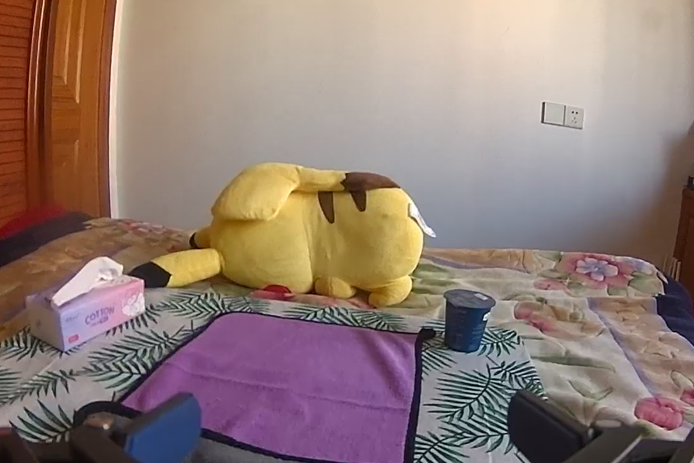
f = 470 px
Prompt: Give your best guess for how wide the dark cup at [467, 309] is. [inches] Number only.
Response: 2.0

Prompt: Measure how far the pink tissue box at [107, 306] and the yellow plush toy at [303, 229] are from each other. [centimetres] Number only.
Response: 35.3

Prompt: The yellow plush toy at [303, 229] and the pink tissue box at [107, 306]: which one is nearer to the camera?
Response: pink tissue box

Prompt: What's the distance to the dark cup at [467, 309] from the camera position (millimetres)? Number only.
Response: 556

